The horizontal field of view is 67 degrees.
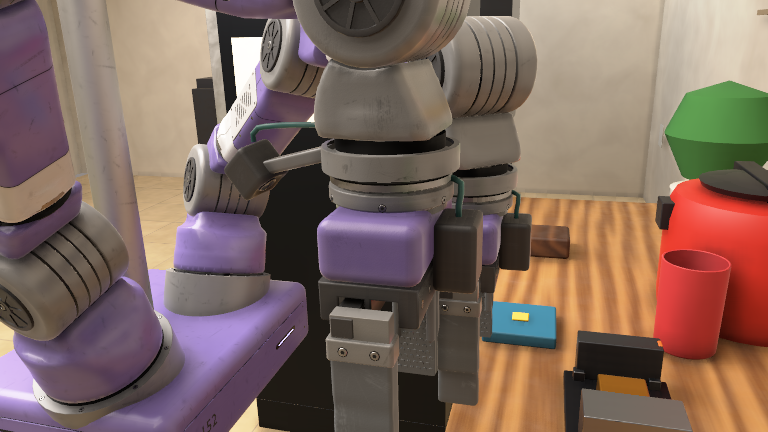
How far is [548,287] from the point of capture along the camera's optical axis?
118.3cm

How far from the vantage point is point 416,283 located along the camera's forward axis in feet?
0.868

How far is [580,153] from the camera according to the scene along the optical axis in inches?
191.83

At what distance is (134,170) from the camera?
6115mm

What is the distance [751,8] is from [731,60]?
28.4cm

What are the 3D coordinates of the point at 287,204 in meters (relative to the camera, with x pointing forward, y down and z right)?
(1.820, -0.036, -0.300)

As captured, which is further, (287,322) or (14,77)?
(287,322)

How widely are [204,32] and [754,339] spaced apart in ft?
17.699

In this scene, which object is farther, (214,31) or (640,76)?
(640,76)

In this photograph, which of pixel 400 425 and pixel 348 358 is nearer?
pixel 348 358

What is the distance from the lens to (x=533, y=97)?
15.884 feet

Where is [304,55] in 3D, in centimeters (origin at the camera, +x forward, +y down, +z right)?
(58.7, -16.1, -8.0)

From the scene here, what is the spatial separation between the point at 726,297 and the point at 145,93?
19.124 feet

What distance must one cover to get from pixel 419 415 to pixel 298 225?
738 mm

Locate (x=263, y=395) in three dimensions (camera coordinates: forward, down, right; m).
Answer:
(2.071, 0.635, -0.426)

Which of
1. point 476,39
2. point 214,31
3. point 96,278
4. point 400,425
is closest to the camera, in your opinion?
point 476,39

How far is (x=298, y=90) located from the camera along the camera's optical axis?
2.110 feet

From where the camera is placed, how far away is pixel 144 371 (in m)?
0.649

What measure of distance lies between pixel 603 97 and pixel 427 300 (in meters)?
4.847

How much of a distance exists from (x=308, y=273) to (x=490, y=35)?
1554 mm

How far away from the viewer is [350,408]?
274mm

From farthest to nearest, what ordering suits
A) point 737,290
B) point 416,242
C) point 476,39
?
point 737,290, point 476,39, point 416,242

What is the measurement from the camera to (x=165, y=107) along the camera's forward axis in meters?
5.796
